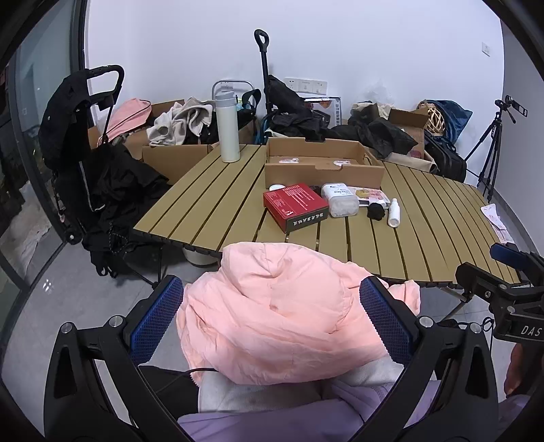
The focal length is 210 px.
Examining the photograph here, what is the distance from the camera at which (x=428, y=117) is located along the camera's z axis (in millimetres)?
641

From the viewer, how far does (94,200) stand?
66.2 cm

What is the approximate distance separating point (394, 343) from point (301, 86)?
129.2cm

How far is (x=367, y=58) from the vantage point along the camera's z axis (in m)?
0.83

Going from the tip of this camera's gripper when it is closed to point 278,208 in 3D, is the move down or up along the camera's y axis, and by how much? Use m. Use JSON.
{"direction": "up", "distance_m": 0.049}

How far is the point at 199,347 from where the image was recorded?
206mm

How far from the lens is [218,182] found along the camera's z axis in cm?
55.9

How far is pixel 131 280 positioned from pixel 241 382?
0.94m

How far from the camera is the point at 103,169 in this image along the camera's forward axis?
0.65 metres

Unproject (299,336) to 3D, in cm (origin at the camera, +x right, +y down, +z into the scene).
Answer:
(2.9, 12.2, 18.6)

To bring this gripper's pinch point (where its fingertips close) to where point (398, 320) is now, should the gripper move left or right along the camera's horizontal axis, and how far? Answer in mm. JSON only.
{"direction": "right", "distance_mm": 51}

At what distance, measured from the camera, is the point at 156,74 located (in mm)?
1115

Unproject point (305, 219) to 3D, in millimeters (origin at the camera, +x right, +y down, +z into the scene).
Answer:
(68, 5, 401)

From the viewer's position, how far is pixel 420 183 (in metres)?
0.57

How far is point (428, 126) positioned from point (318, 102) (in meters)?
0.66

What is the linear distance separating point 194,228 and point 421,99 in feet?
4.44

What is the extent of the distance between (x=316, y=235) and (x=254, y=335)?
0.781ft

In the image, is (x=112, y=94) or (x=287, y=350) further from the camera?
(x=112, y=94)

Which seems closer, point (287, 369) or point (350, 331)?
point (287, 369)

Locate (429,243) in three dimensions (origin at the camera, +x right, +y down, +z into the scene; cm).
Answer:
(35.4, 6.1, 36.4)

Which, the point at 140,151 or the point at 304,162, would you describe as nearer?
the point at 304,162

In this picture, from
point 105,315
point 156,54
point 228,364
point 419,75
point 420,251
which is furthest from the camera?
point 156,54

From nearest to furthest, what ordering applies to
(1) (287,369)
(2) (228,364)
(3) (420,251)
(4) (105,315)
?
(1) (287,369) < (2) (228,364) < (3) (420,251) < (4) (105,315)

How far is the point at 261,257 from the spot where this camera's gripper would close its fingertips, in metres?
0.14

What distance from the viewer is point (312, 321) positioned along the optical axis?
205 millimetres

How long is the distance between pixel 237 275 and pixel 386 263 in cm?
26.7

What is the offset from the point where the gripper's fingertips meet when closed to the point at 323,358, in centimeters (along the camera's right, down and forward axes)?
(5.1, 10.0, 2.9)
